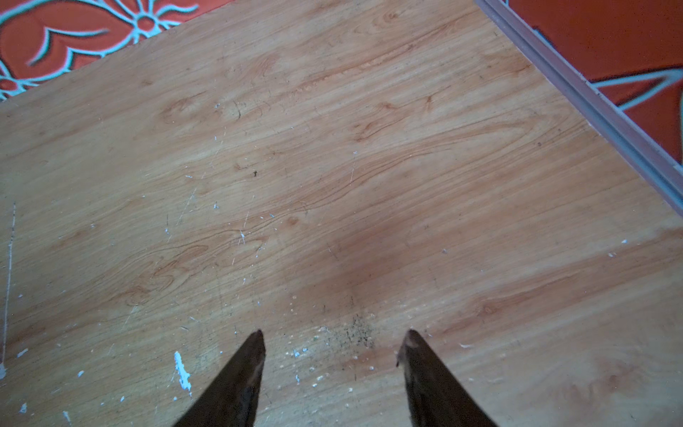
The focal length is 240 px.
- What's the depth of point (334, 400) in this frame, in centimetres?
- 16.1 cm
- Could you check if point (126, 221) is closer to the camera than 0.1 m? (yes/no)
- no
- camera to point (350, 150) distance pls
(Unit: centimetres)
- 22.7 cm
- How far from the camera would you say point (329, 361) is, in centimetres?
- 17.0 cm
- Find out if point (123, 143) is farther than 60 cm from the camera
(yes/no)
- no
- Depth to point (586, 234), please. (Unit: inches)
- 6.8 in
